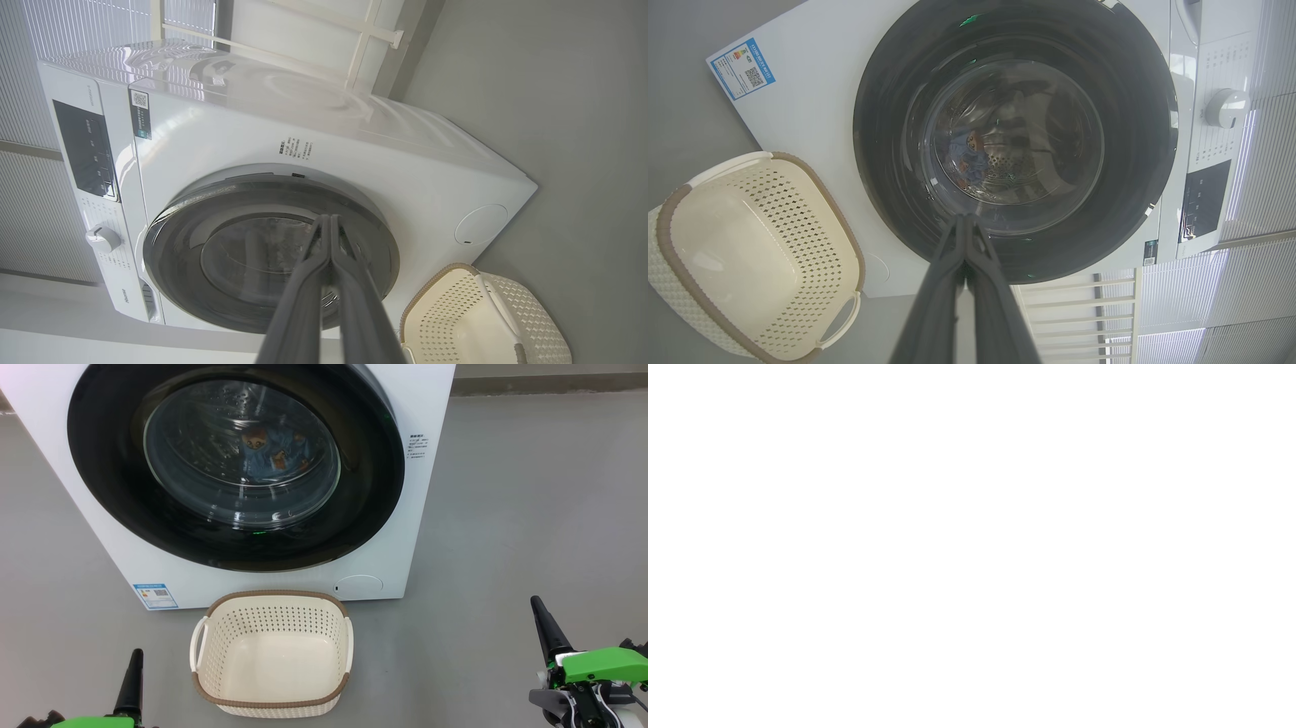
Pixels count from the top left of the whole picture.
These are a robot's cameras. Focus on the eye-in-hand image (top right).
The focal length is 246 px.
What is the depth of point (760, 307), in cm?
38.8
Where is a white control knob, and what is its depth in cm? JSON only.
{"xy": [1226, 108], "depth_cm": 31.4}
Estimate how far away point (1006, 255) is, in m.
0.438
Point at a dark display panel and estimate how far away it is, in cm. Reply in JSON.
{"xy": [1203, 199], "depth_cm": 39.4}
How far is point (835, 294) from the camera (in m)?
0.432
